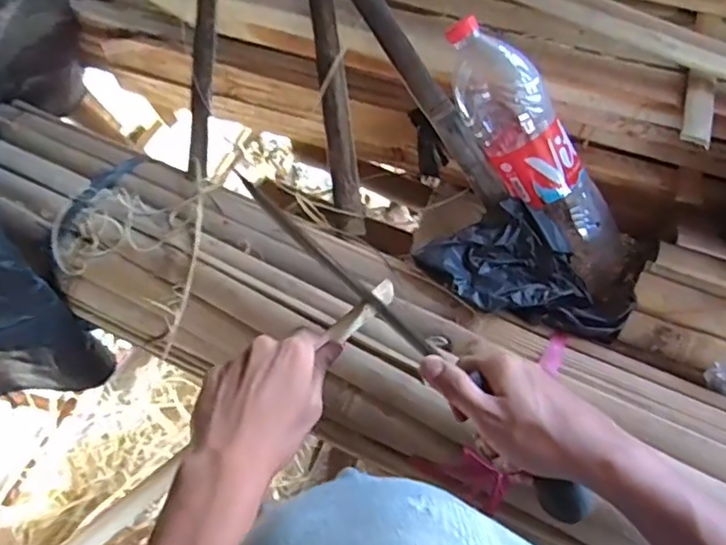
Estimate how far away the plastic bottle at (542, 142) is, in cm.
60.9
